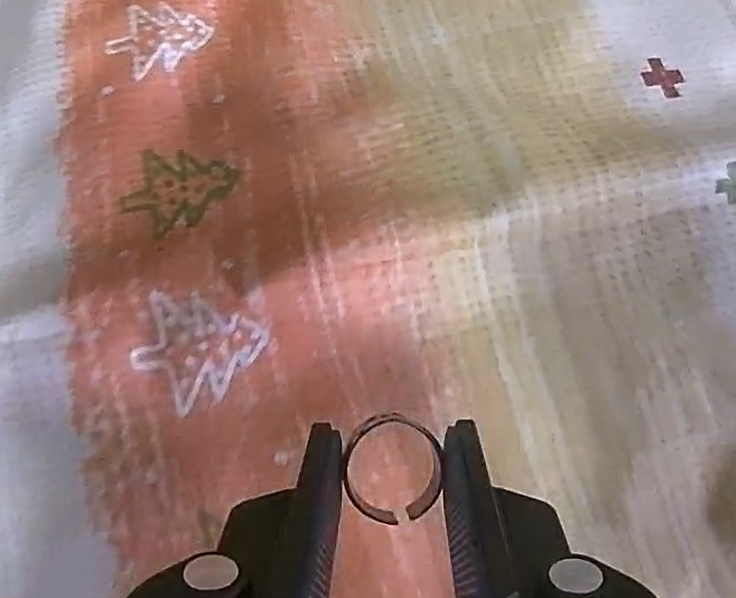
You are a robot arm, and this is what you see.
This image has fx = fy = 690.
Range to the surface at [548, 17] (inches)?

10.0 inches.

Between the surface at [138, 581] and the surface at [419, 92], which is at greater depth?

The surface at [419, 92].

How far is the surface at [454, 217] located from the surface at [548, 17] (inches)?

4.1 inches.

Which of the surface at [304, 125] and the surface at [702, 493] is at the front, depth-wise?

The surface at [702, 493].

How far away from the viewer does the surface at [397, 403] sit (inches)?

8.1 inches.

